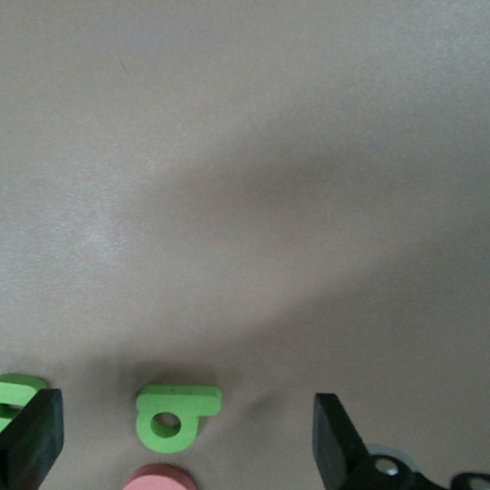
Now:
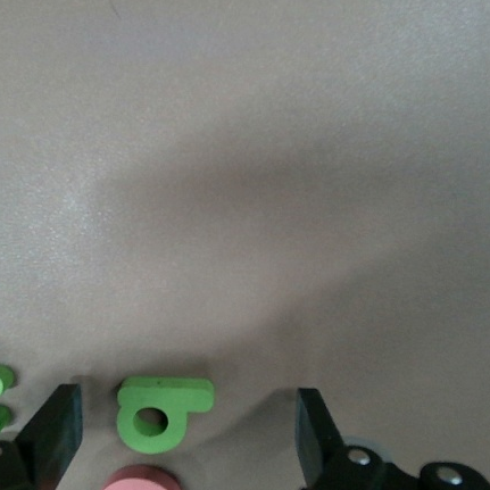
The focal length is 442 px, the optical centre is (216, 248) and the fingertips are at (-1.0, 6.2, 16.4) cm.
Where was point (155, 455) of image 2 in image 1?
[171, 454]
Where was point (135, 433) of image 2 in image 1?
[152, 435]
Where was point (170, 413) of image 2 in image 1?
[182, 417]
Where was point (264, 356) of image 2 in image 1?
[276, 360]
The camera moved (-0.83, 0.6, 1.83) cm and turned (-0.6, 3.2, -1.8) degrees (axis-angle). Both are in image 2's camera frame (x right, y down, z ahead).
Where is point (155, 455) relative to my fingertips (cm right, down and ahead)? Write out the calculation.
Same point in image 1: (171, 454)
Lens distortion: small
Corrected for the turn = (171, 454) rotated by (0.6, -3.2, 1.8) degrees = (140, 448)
Shift in x = 140 - 155 = -15 px
Pixels from centre = 140 - 216 = -76 px
Depth = (focal length · move right - pixels from centre · move ahead) / shift = (442 · (-0.83) - (-76) · 1.83) / (-15) = (-366.86 - (-139.08)) / (-15) = -227.78 / (-15) = 15.2 cm
Right of the camera = (x - centre x) · depth / focal length = (155 - 216) · 15.2 / 442 = -2.1 cm
Down from the camera = (y - centre y) · depth / focal length = (455 - 248) · 15.2 / 442 = 7.1 cm
Offset = (right, down, depth) - fingertips = (-2.1, 7.1, 15.2) - (-1.0, 6.2, 16.4) = (-1.1, 0.9, -1.2) cm
Would the fingertips close on that exact spot? yes
